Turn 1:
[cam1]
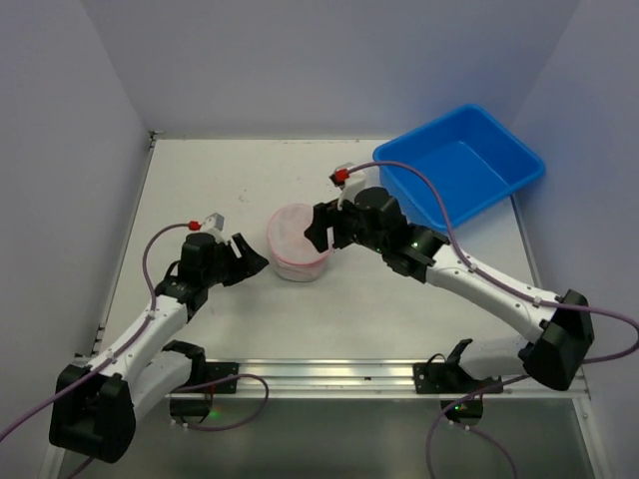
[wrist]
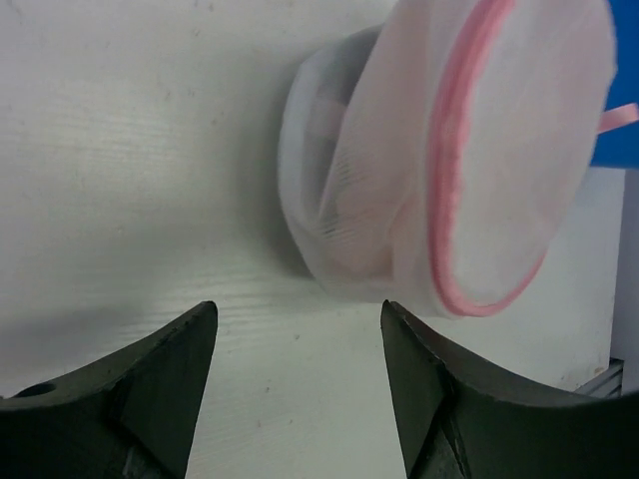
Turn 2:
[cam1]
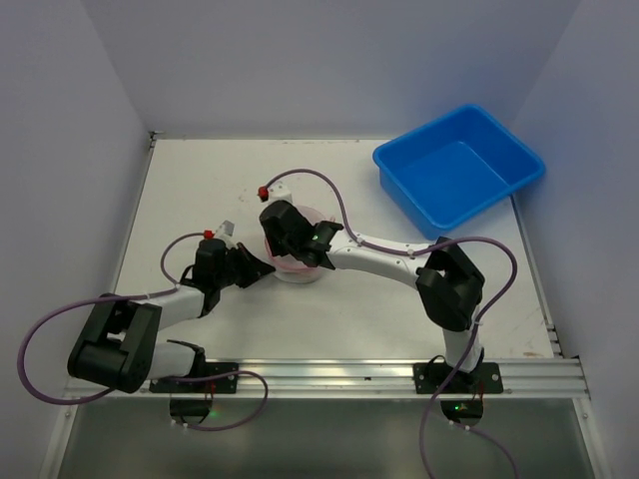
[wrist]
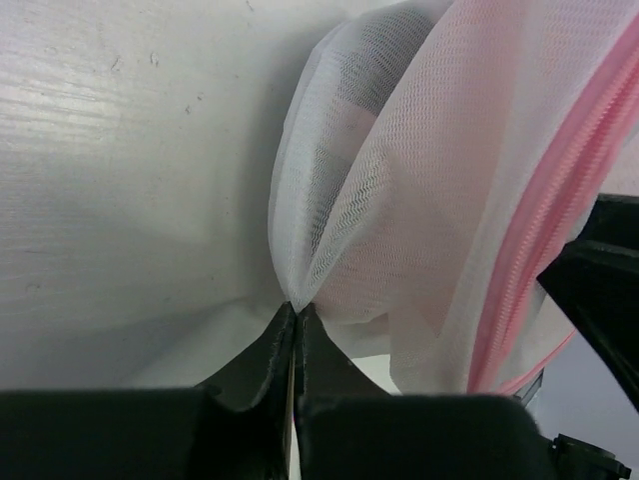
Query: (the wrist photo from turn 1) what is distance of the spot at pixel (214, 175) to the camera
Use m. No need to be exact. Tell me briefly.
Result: The depth is 0.21 m.
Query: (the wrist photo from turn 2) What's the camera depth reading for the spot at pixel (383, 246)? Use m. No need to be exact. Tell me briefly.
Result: I'd say 0.14 m.
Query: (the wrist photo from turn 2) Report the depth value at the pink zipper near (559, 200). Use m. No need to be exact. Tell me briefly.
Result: Depth: 0.10 m.
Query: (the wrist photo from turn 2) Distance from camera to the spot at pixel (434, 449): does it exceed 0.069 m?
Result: no
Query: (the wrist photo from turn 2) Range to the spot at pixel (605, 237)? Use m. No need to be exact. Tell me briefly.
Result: Close to 0.11 m.
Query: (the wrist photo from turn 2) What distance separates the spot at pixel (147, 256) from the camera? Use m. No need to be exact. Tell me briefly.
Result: Maybe 0.13 m.
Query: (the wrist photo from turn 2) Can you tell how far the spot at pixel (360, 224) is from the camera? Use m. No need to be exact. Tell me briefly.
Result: Approximately 0.13 m.
